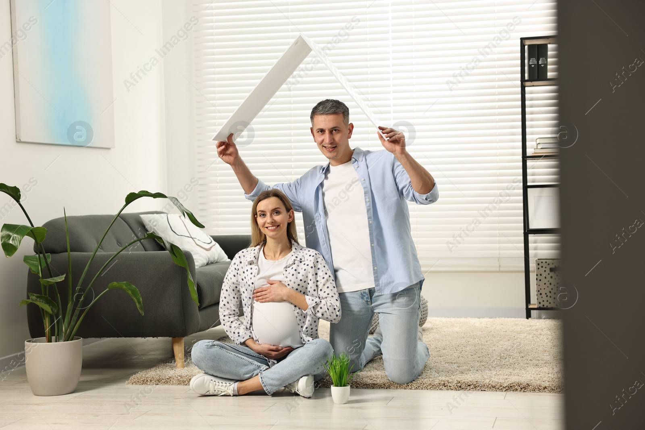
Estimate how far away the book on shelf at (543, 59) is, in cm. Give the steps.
Edges: (542, 43), (542, 79)
Actual span ≈ 23.5 cm
Apparent span = 79 - 43 = 36 px
Focal length ≈ 580 px
Depth = focal length · actual span / apparent span = 580 · 23.5 / 36 = 378.6 cm
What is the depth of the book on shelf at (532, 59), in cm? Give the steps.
Edges: (532, 44), (532, 79)
Actual span ≈ 23.5 cm
Apparent span = 79 - 44 = 35 px
Depth = focal length · actual span / apparent span = 580 · 23.5 / 35 = 389.4 cm
